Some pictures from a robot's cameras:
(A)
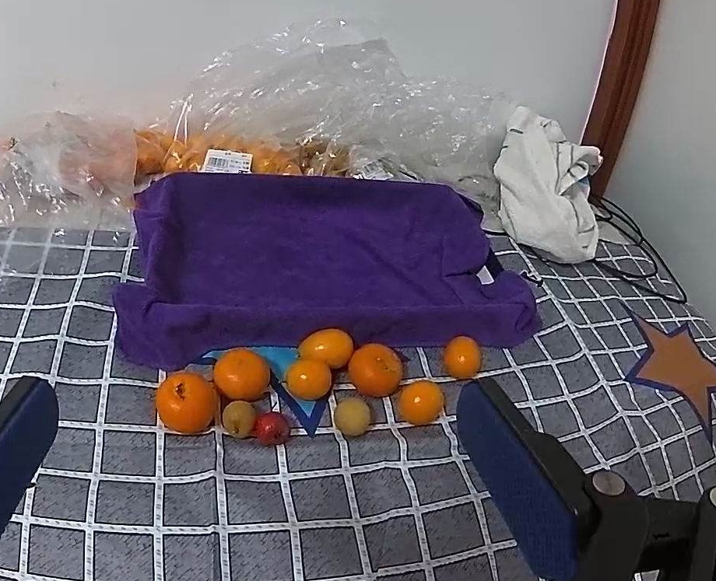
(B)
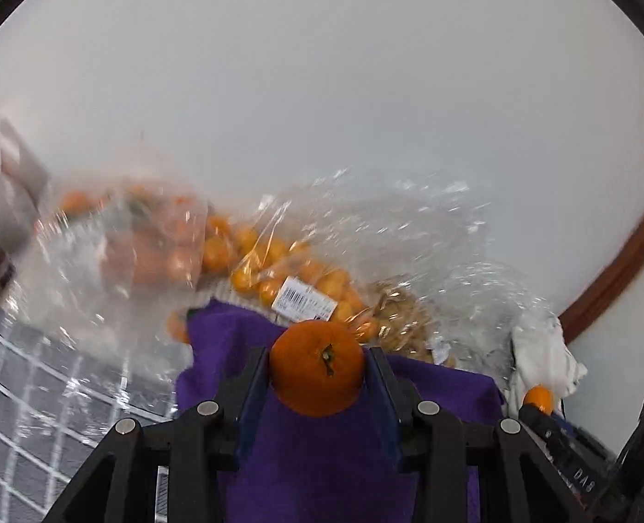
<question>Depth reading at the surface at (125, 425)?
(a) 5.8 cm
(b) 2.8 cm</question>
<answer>a</answer>
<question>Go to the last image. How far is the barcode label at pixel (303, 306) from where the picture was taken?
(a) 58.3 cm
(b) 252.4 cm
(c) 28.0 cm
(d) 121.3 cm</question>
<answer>c</answer>
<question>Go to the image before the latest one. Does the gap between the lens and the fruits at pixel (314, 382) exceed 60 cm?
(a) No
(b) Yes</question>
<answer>a</answer>
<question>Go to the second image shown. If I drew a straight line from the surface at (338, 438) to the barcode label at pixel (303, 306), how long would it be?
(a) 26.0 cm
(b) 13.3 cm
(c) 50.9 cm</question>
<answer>b</answer>
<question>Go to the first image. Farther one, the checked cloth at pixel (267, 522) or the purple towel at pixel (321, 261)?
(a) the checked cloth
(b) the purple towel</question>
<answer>b</answer>
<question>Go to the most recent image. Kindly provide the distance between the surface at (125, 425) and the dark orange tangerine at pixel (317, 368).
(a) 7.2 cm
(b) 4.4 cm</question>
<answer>a</answer>
